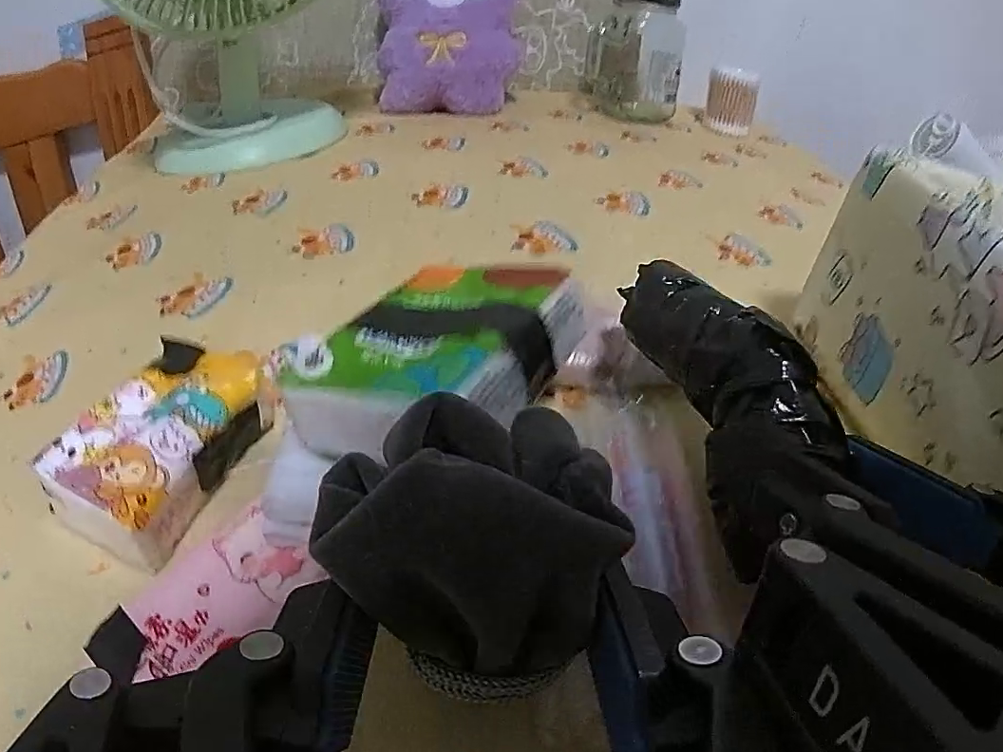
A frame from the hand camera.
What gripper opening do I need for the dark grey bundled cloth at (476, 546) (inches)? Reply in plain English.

The real width of the dark grey bundled cloth at (476, 546) is roughly 1.9 in.

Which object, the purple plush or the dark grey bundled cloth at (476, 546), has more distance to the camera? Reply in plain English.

In terms of distance to the camera, between the purple plush and the dark grey bundled cloth at (476, 546) the larger belongs to the purple plush.

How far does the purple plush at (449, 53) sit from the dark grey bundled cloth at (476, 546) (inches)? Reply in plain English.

Going straight from the dark grey bundled cloth at (476, 546) to the purple plush at (449, 53) covers 20.3 in.

